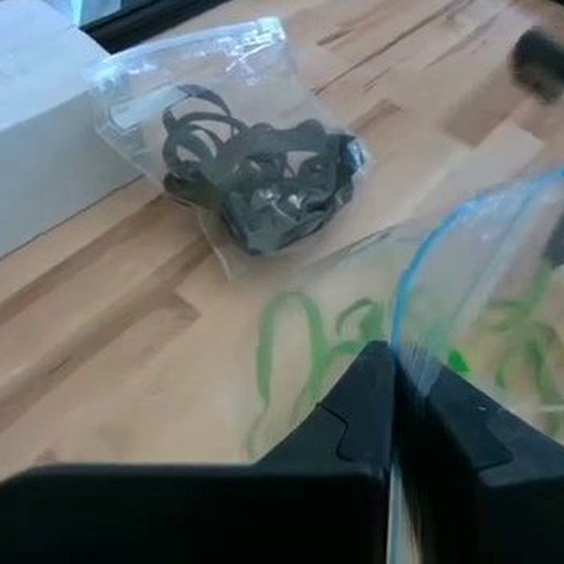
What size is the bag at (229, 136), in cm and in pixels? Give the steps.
True size ≈ 14.8 cm
Edge pixels: (165, 41), (301, 243)
Size in the image = sqrt((301 - 165)^2 + (243 - 41)^2) = 244 px
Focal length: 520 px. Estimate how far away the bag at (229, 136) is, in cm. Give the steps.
Depth = focal length * true size / size in the image = 520 * 14.8 / 244 = 31.5 cm
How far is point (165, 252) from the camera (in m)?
0.32
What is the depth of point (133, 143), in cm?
29.2
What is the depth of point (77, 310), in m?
0.29
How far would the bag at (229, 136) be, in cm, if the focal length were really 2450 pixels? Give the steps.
Depth = focal length * true size / size in the image = 2450 * 14.8 / 244 = 148.6 cm
